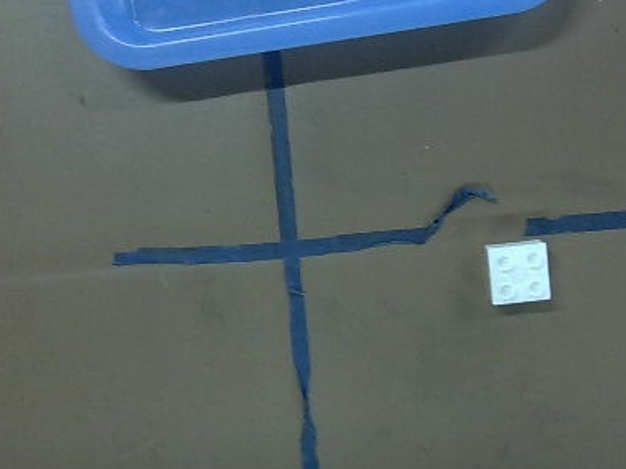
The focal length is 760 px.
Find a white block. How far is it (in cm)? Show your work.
Position in the image: (517, 264)
Edges: (515, 243), (521, 301)
Apparent span = √((521 - 515)² + (301 - 243)²) = 58 px
True span ≈ 3.3 cm
Distance = focal length × true span / apparent span = 760 × 3.3 / 58 = 43.2 cm
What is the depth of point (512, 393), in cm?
44.3
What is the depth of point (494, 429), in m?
0.445
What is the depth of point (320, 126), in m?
0.429
